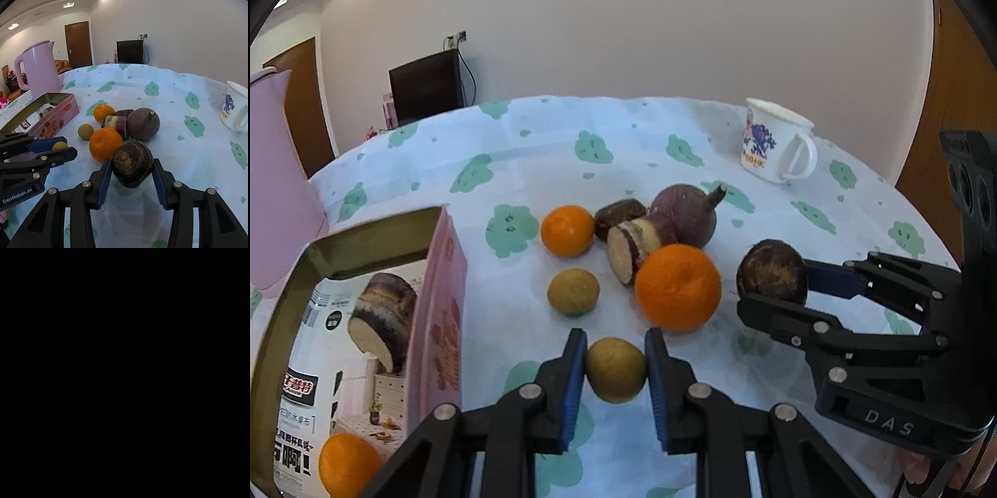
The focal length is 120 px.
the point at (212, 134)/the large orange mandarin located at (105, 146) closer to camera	large orange mandarin located at (105, 146)
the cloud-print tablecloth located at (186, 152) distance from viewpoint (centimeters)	15.6
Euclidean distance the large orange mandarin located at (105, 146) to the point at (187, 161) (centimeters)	11.6
